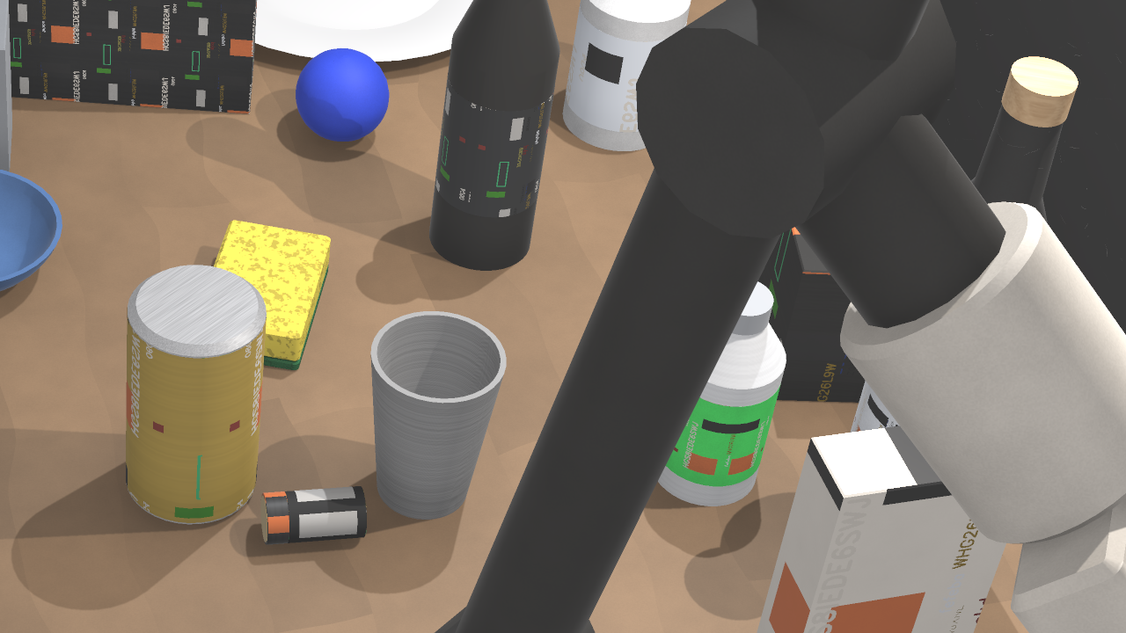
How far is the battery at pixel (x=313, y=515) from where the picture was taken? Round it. about 45 in
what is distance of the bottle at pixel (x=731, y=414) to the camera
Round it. about 47 in
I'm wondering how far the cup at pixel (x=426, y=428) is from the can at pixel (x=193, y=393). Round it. about 5 in
